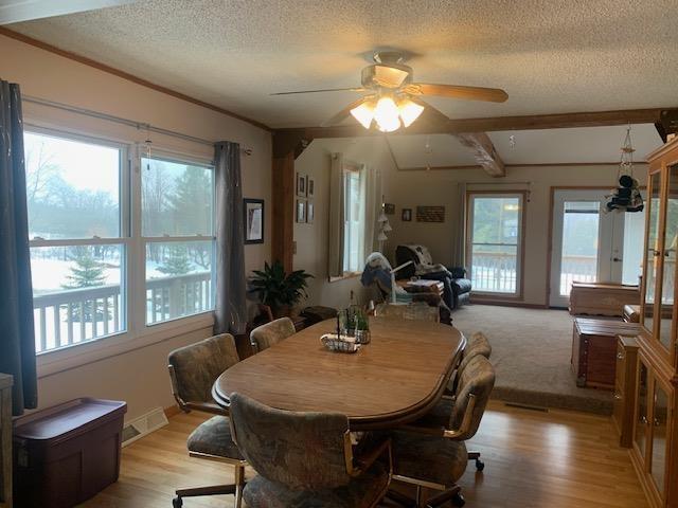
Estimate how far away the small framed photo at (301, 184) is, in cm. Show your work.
Endpoints: (302, 173), (300, 196)
Real span ≈ 25.0 cm
Apparent span = √((302 − 300)² + (196 − 173)²) = 23 px
Focal length ≈ 500 px
Distance from the camera = focal length × real span / apparent span = 500 × 25.0 / 23 = 543.5 cm
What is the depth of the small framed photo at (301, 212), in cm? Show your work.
Endpoints: (301, 199), (301, 223)
Real span ≈ 26.2 cm
Apparent span = 223 − 199 = 24 px
Distance from the camera = focal length × real span / apparent span = 500 × 26.2 / 24 = 545.8 cm
